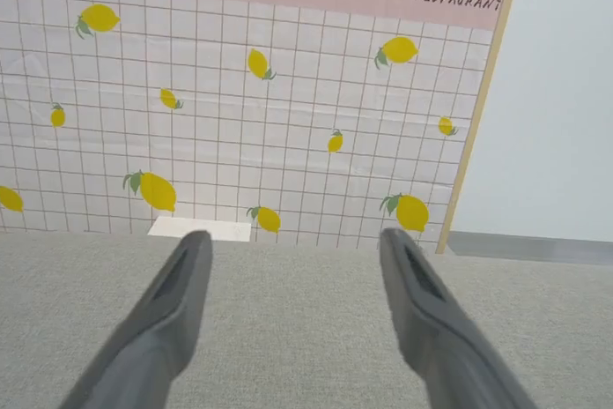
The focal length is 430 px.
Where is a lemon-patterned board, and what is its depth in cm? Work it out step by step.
Pixel: (148, 182)
Edges: (130, 174), (175, 204)
Size in the image = √((175 - 130)² + (204 - 174)²) = 54 px
Actual size ≈ 11.7 cm
Depth = focal length × actual size / size in the image = 430 × 11.7 / 54 = 93.2 cm
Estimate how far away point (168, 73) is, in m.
0.859
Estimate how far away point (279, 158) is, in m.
0.941
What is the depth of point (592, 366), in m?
0.327
